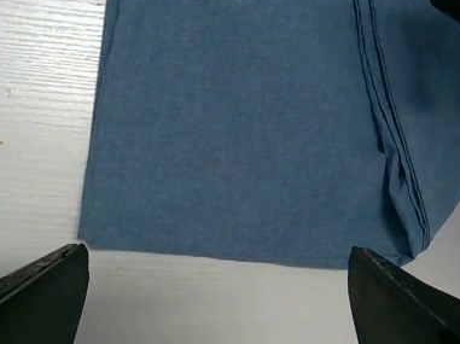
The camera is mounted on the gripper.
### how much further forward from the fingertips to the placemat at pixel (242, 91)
17.4 centimetres.

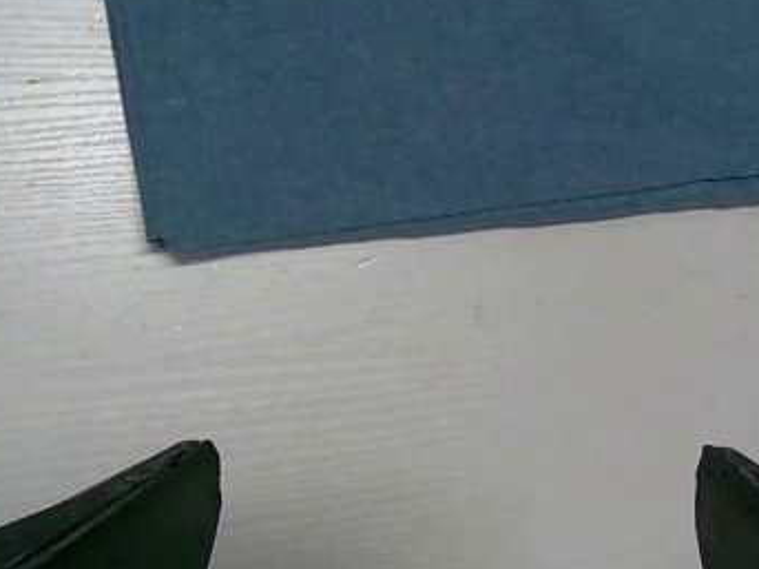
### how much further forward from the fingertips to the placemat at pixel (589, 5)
24.8 centimetres.

